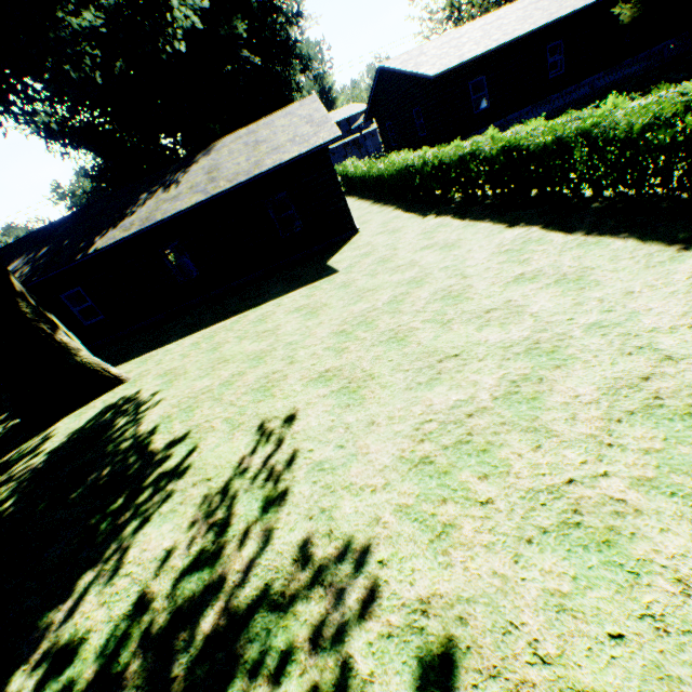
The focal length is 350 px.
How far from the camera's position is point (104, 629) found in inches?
141

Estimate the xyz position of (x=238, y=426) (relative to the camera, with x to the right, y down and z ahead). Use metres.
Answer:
(-1.81, 1.36, 5.82)

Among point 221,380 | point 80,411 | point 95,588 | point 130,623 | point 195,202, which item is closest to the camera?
point 130,623

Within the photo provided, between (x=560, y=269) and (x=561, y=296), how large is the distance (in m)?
0.96

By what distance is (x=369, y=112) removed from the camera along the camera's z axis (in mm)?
27891

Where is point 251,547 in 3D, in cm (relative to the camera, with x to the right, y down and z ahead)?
(-102, 217, 372)

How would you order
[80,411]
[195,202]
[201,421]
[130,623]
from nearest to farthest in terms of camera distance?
1. [130,623]
2. [201,421]
3. [80,411]
4. [195,202]

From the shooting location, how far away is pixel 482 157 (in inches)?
401

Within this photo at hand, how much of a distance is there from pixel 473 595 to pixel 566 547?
0.79m

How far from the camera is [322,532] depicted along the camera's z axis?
354 centimetres

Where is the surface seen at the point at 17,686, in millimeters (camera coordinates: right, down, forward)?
(-3258, 3376, 3436)

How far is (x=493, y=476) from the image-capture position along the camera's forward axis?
3.33 meters

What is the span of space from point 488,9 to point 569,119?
77367 millimetres

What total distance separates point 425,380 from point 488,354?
0.95 m

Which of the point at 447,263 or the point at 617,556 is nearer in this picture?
the point at 617,556

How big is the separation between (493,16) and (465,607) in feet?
102

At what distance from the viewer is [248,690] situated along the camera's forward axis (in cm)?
266

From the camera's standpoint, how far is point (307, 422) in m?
5.18

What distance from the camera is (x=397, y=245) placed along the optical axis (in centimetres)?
1105

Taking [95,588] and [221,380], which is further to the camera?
[221,380]

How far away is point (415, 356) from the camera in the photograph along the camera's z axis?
5523mm

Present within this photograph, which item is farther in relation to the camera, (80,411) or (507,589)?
(80,411)

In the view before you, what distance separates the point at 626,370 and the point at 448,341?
229 centimetres
